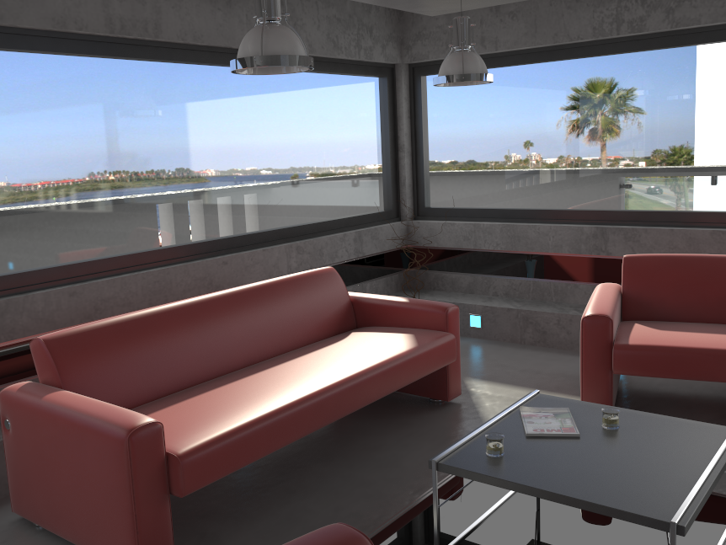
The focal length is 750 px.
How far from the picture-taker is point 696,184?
584cm

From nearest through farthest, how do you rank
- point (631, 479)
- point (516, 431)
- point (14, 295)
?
1. point (631, 479)
2. point (516, 431)
3. point (14, 295)

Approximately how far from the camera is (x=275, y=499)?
371 centimetres

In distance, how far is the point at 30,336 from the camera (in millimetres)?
4242

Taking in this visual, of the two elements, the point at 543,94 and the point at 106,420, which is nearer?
the point at 106,420

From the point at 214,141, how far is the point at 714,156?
378 centimetres

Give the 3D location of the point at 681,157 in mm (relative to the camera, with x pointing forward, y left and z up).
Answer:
(5872, -2485, 894)

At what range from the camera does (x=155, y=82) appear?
4.99 metres

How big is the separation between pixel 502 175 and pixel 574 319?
155 centimetres

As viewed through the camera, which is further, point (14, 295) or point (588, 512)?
point (14, 295)

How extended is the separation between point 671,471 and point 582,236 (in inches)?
140

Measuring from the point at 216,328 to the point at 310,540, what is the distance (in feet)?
7.80

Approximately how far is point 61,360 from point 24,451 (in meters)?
0.44

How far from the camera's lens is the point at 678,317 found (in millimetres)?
4949

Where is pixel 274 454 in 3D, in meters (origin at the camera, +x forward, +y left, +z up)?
(4.26, 0.51, -1.04)

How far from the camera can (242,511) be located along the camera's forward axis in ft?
11.8

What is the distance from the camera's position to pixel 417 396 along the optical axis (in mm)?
5140

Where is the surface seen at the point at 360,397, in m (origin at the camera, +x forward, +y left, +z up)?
(3.96, 0.02, -0.66)

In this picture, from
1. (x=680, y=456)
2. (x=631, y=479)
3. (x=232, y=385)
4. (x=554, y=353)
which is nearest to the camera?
(x=631, y=479)

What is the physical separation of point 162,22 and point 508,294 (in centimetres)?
373

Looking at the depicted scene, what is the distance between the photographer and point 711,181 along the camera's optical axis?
227 inches

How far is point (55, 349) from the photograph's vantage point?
3535 mm

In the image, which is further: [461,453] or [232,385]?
[232,385]
